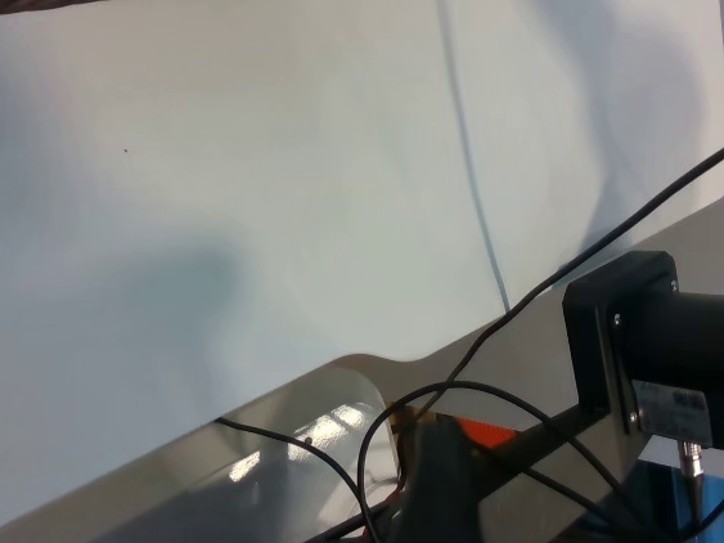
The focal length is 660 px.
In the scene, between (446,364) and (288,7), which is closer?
(288,7)

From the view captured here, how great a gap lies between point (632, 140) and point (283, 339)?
29.0cm

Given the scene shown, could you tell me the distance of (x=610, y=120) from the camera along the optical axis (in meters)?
0.436

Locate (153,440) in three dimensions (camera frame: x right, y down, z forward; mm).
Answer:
(-83, 67, 270)

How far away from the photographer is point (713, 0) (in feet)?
1.646

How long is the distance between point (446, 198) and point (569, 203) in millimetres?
105

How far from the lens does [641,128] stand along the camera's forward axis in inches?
18.01

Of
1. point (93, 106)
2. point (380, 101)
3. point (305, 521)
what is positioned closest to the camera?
point (93, 106)

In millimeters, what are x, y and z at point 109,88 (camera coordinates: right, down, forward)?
(-93, -68, 246)

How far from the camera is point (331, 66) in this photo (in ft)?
0.993

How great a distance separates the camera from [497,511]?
360mm

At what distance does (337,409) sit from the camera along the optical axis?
44.0 centimetres

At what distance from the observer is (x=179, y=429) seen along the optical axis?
0.276 m

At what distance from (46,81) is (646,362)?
1.052ft

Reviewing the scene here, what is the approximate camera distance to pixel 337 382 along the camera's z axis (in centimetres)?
43.7

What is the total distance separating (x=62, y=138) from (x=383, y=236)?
0.501 ft

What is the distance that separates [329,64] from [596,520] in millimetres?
295

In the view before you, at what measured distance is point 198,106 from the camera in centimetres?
26.7

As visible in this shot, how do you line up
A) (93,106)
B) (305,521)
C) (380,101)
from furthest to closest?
1. (305,521)
2. (380,101)
3. (93,106)

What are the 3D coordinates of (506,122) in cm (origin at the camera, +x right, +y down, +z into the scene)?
(8.2, -8.4, 37.6)

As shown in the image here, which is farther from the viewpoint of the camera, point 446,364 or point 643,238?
point 643,238

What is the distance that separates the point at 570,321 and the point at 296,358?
0.162 meters

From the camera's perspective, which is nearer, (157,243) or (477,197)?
(157,243)
